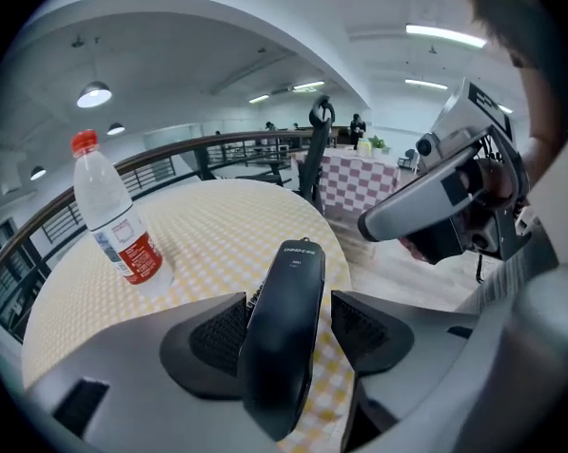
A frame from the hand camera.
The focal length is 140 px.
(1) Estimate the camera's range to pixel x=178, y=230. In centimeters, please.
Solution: about 30.5 cm
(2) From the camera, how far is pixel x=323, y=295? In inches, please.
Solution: about 6.5 in
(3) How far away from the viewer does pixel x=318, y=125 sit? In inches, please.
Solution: about 26.3 in
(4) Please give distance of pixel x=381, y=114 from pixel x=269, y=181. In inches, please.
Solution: about 234.8 in
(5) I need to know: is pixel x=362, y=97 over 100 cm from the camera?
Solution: yes
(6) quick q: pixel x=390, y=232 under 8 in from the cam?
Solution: yes
